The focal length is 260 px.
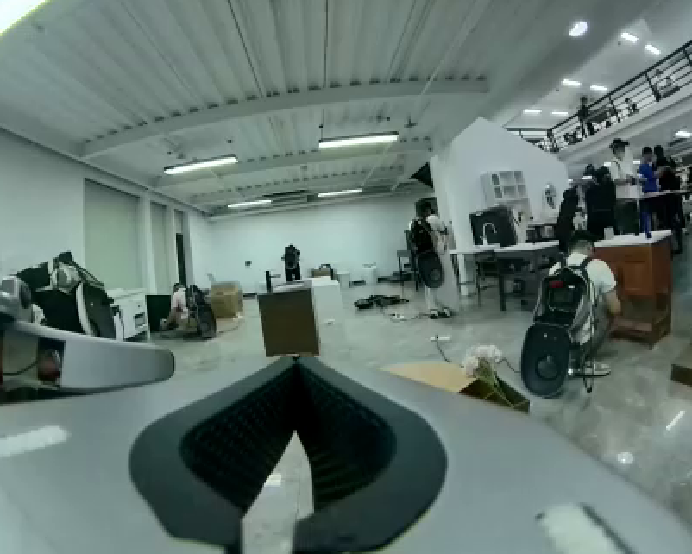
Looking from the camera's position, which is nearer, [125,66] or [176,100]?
[125,66]

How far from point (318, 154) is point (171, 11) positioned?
127.82 inches

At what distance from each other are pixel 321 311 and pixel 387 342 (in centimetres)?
121.9

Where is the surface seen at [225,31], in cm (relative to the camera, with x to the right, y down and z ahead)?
(-85.6, -185.0, 129.1)

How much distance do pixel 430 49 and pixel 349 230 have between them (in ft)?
11.894

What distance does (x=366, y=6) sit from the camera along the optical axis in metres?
1.337

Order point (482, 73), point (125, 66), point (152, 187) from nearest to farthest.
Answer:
point (125, 66), point (482, 73), point (152, 187)

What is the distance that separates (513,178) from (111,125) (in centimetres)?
673.1

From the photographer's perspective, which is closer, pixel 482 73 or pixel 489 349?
pixel 489 349

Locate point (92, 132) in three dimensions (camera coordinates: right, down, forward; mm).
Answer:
(-3003, -1641, 1877)

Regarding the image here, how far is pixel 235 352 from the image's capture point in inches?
111.29

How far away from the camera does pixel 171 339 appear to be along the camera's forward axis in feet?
10.903

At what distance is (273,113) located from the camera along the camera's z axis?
93.38 inches

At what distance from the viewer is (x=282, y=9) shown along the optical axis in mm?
1227

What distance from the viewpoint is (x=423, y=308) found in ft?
12.928

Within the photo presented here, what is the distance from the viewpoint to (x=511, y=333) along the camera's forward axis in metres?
2.403

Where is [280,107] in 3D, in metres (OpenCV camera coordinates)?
(-0.657, -1.803, 2.340)

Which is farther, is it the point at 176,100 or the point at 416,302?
the point at 416,302

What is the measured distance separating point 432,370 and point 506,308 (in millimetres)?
2588

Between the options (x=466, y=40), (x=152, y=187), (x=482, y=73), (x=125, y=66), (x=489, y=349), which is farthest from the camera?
(x=152, y=187)

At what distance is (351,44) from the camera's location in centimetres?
175.3

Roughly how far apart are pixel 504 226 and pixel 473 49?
8.272ft

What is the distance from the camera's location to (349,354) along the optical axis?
2.620 m
